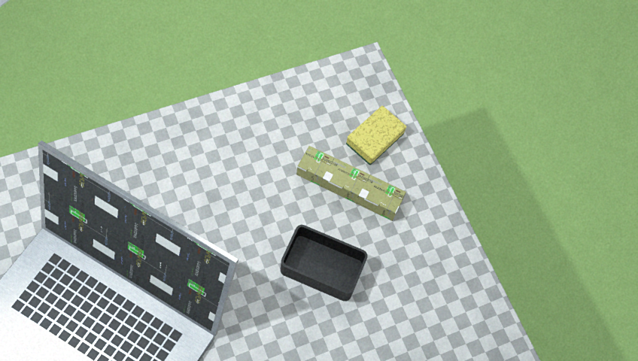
Relative to the camera, the tray at <323, 262> sits at a depth of 1.36 m.
From the viewpoint of this photo, the box at <350, 183> is 1.39 m away.
The camera is separated from the laptop at <109, 277> by 1.31 m.
From the camera's viewpoint, the farther of pixel <497, 103> and pixel <39, 247> is pixel <497, 103>.
The camera depth at the sponge at <375, 134> is 1.44 m.
The 3D distance between pixel <135, 258> and the tray at <323, 262> comes to 0.32 m.
The z-distance from the camera to pixel <135, 258> is 1.25 m.
In camera coordinates, pixel <219, 345> has a depth of 1.29 m.
